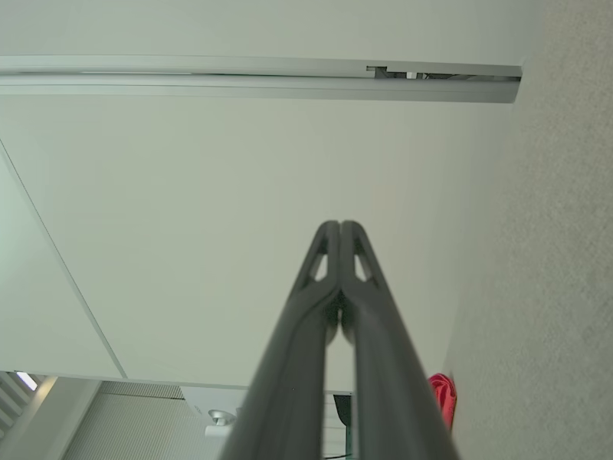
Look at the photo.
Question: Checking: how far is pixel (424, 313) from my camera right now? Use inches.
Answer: ~39.0 in.

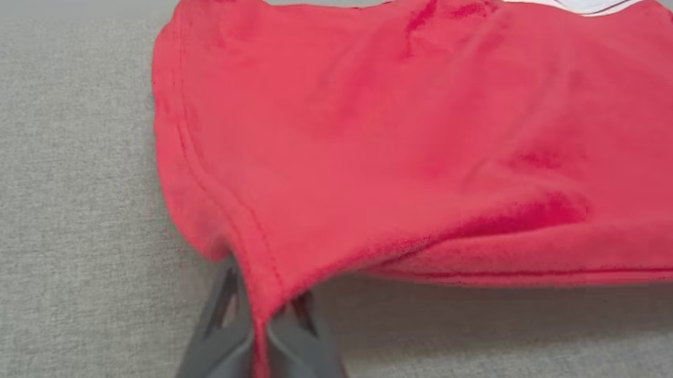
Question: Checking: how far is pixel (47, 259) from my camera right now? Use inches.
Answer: ~6.8 in.

